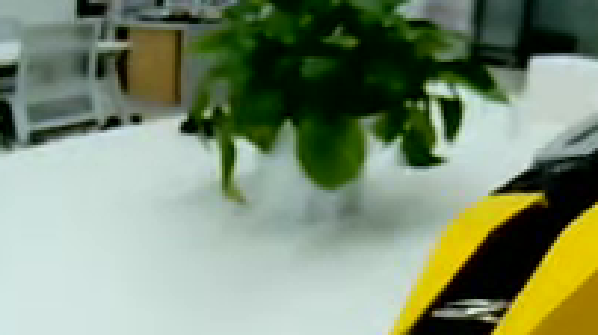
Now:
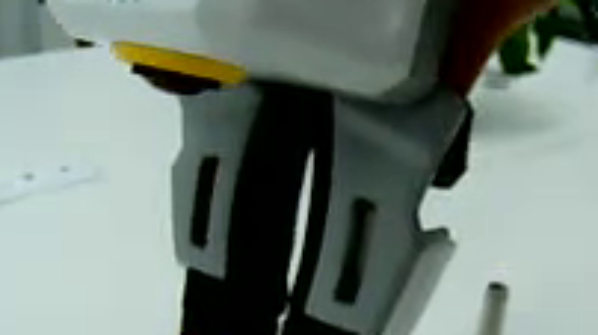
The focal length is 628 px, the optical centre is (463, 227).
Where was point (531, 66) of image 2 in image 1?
[442, 156]
